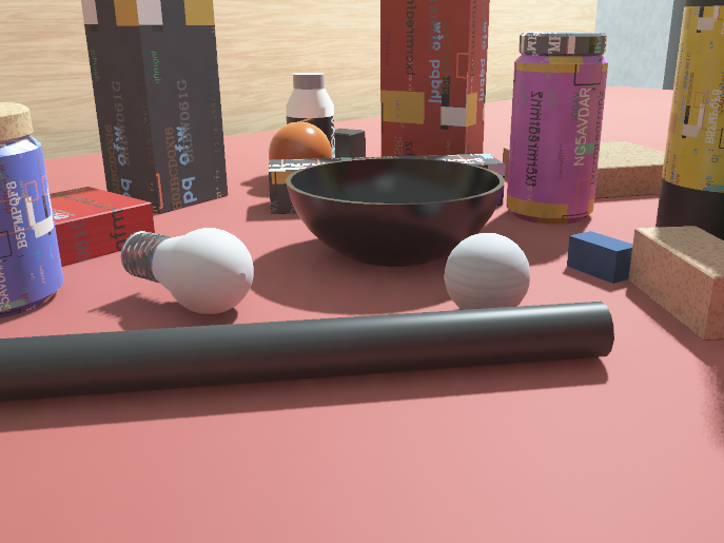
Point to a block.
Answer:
[600, 256]

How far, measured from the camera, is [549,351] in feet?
0.977

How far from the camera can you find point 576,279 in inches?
16.04

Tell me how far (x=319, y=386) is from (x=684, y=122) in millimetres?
306

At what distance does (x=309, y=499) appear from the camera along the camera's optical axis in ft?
0.737

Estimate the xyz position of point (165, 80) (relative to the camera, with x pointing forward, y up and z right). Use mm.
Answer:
(536, 143, -147)

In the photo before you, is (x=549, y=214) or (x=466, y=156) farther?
(x=466, y=156)

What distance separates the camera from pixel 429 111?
0.624 meters

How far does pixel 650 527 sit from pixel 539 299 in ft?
0.596

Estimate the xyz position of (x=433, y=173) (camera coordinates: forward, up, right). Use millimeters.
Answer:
(500, 70, 51)

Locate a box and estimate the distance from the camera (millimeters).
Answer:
(155, 77), 528 millimeters

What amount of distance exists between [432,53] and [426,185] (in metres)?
0.165

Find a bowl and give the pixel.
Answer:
[394,224]

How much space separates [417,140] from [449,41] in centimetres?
9.0

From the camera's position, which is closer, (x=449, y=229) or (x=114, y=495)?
(x=114, y=495)

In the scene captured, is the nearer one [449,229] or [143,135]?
[449,229]

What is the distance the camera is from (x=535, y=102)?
0.491 meters

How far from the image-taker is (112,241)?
46.2 cm

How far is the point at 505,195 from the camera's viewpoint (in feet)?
1.981

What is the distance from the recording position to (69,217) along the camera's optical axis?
0.443 metres
